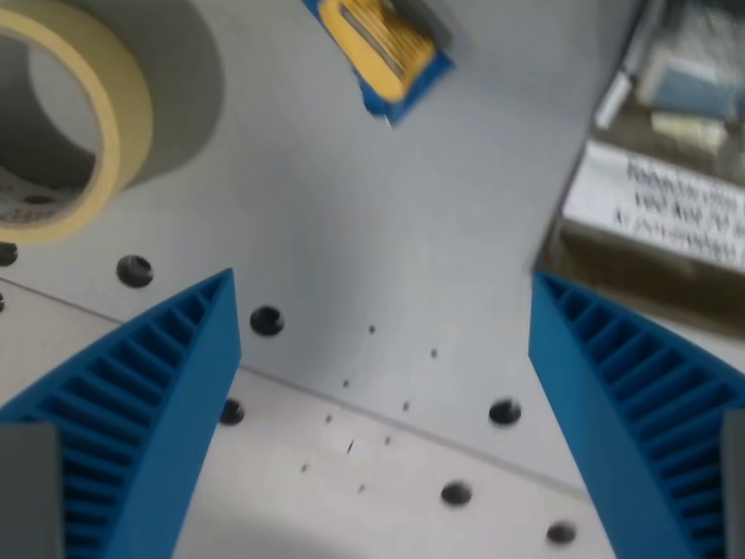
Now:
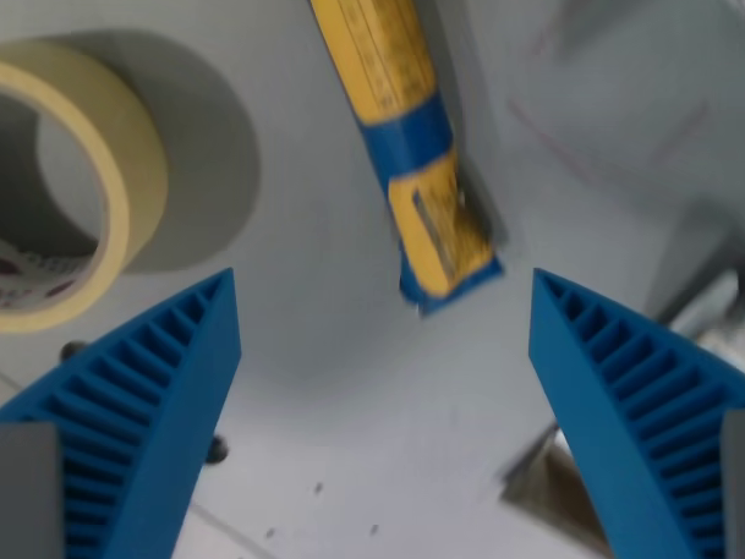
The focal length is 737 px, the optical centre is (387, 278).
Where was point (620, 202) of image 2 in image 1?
out of view
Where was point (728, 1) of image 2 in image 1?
out of view
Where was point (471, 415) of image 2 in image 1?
[479, 216]
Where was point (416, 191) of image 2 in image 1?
[341, 4]
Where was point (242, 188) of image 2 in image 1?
[209, 71]
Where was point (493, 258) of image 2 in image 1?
[438, 53]
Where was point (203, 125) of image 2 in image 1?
[157, 25]
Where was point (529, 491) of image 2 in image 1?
[555, 270]
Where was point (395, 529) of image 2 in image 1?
[451, 346]
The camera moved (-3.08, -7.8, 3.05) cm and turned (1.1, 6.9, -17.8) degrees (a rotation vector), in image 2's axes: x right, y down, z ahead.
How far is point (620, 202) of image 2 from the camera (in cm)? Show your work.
In image 1: out of view, so can't triangulate
Depth ≈ 30.0 cm
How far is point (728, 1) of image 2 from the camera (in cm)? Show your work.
In image 1: out of view, so can't triangulate
Depth ≈ 27.0 cm
